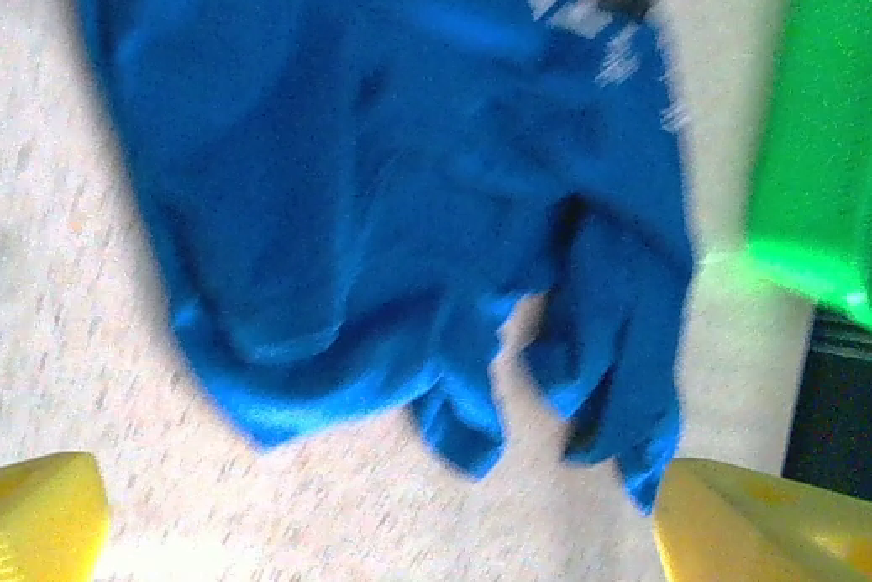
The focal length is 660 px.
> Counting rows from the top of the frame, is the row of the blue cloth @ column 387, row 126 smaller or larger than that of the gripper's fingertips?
smaller
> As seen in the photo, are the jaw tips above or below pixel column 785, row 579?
above
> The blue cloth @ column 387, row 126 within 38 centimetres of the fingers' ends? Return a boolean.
true
